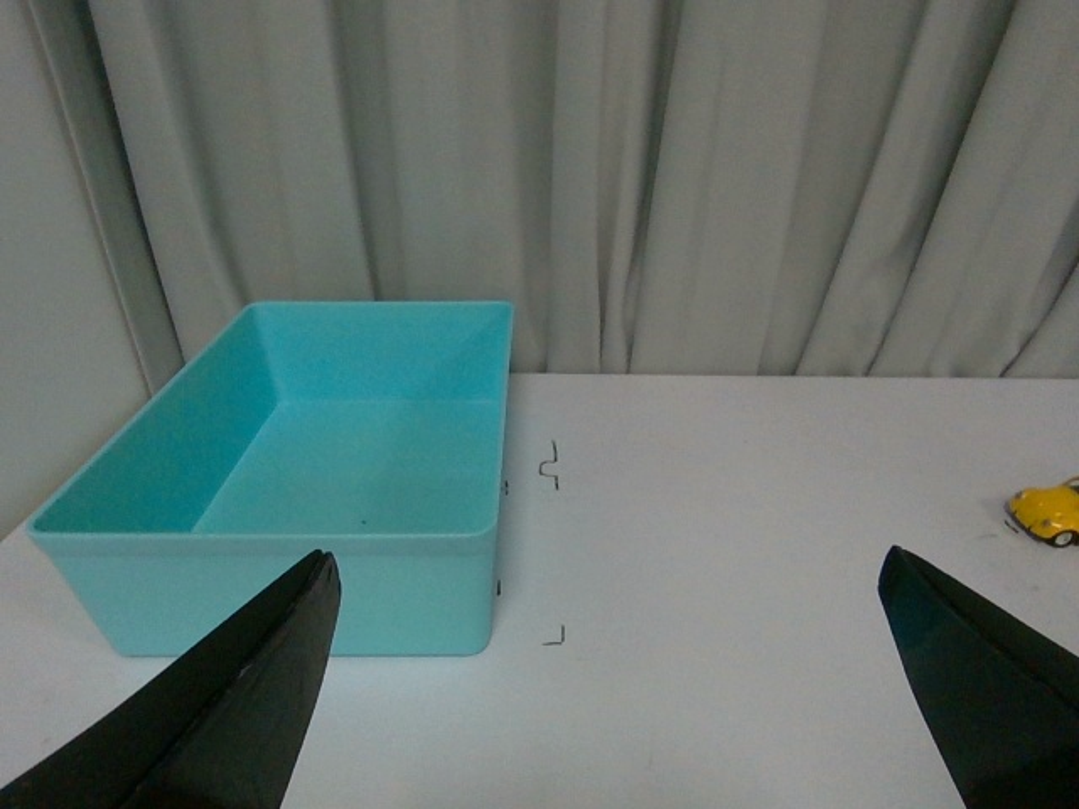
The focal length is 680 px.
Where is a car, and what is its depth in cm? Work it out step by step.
Position in the image: (1049, 511)
Opposite edges: (1041, 487), (1041, 541)
Apparent span = 541 - 487 = 54 px
True span ≈ 3.9 cm
Distance from the camera = focal length * true span / apparent span = 680 * 3.9 / 54 = 49.1 cm
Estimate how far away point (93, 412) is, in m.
0.557
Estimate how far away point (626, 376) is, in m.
0.693
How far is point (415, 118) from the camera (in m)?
0.537
